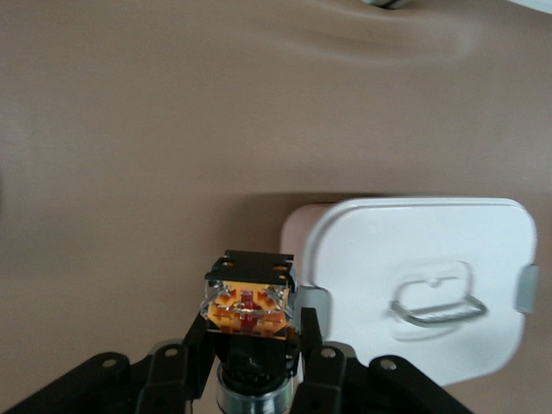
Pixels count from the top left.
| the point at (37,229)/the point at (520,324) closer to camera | the point at (37,229) |
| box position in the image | (379,260) |
